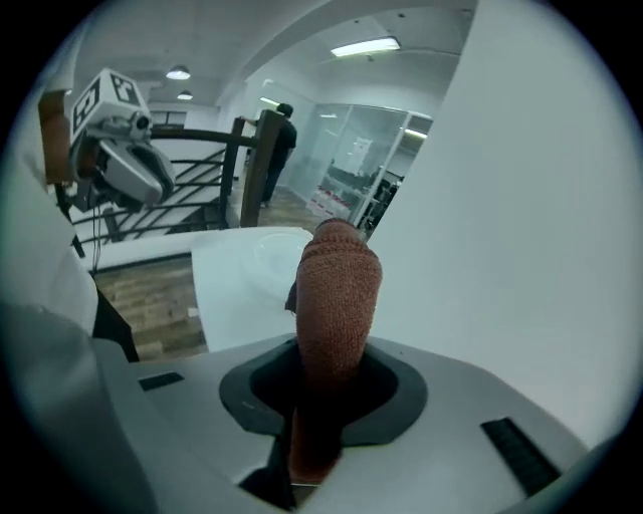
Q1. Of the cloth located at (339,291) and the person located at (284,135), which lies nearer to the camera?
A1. The cloth is nearer the lens.

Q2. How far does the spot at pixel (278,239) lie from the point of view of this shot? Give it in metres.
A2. Its depth is about 0.307 m.

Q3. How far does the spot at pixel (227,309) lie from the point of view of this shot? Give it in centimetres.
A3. 17.1 cm.

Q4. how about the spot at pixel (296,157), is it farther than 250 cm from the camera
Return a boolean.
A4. true

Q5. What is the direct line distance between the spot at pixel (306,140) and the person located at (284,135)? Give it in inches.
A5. roughly 78.9 in

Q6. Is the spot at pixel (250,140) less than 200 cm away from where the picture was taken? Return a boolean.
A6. true

